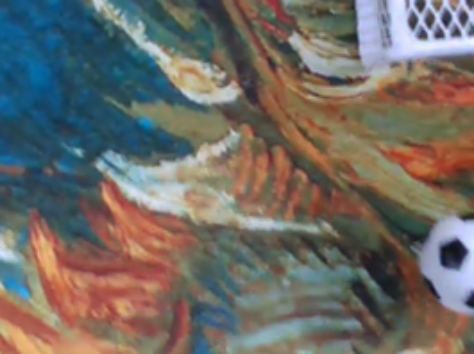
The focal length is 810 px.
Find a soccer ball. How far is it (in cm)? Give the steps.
Pixel: (473, 261)
Edge pixels: (472, 217), (472, 315)
Size in the image = 315 - 217 = 98 px
True size ~ 3.3 cm
Distance from the camera = focal length * true size / size in the image = 810 * 3.3 / 98 = 27.3 cm
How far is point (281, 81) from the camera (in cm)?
29.3
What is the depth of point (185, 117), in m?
0.292
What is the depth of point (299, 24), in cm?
29.2
